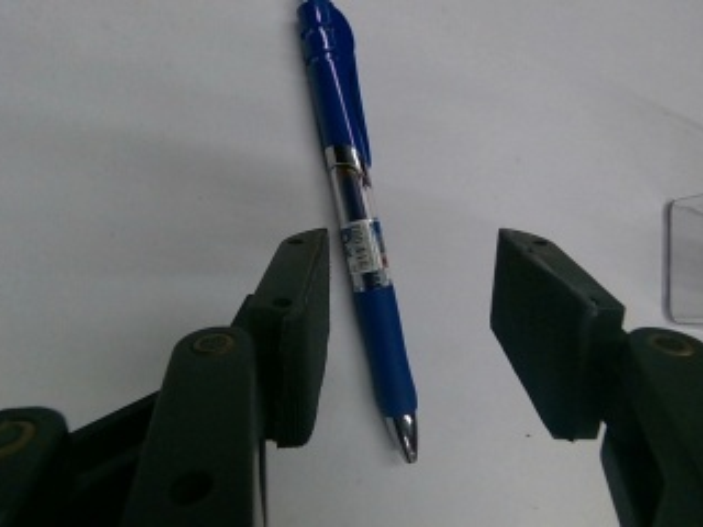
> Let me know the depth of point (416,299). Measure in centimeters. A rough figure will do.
16
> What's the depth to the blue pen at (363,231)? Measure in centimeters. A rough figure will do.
14
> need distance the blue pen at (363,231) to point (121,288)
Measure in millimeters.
67
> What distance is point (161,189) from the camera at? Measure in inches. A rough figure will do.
5
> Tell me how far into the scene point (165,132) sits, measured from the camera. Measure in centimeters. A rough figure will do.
13
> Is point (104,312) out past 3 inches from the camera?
Yes
